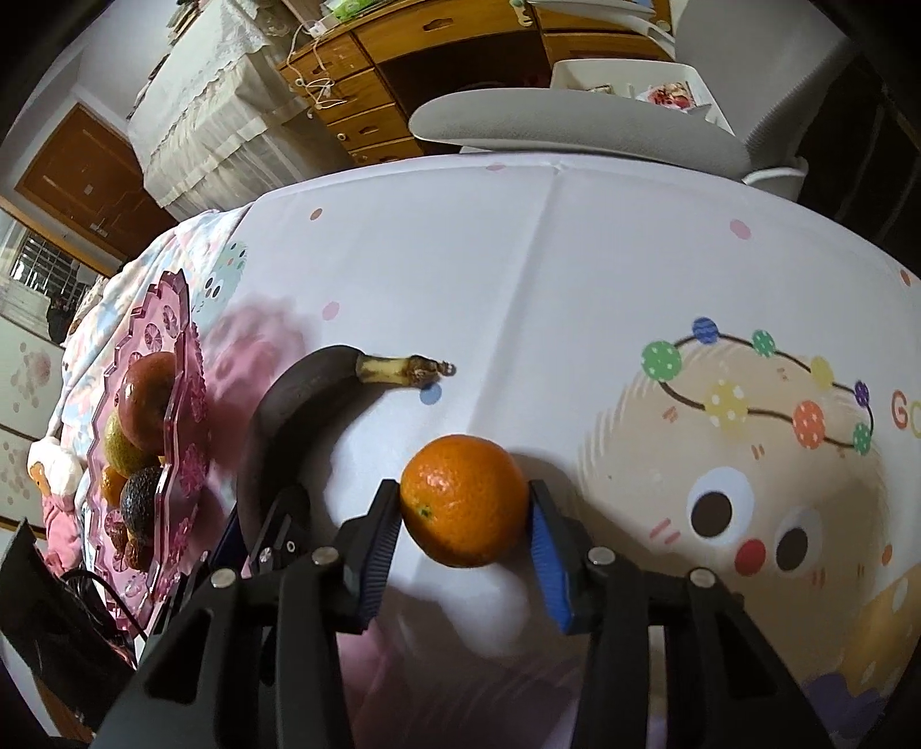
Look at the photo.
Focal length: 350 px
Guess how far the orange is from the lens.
3.9 in
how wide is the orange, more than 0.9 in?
Yes
